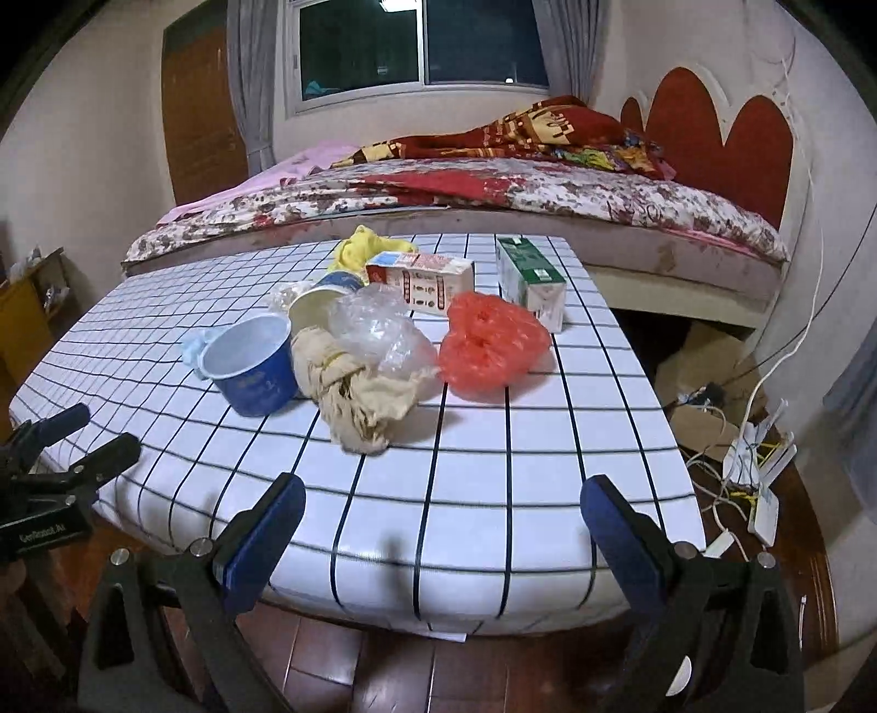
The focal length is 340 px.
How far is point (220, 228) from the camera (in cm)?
60.7
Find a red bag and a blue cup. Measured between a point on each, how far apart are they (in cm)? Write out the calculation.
Red bag: at (494, 340), depth ≈ 22.3 cm
Blue cup: at (266, 389), depth ≈ 22.4 cm
Difference in the image plane ≈ 16.7 cm
Depth difference = 22.4 − 22.3 = 0.1 cm
Total distance = √(difference in the image plane² + depth difference²) = √(16.7² + 0.1²) = 16.7 cm
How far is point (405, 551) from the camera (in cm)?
15.7
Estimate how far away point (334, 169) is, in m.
1.088
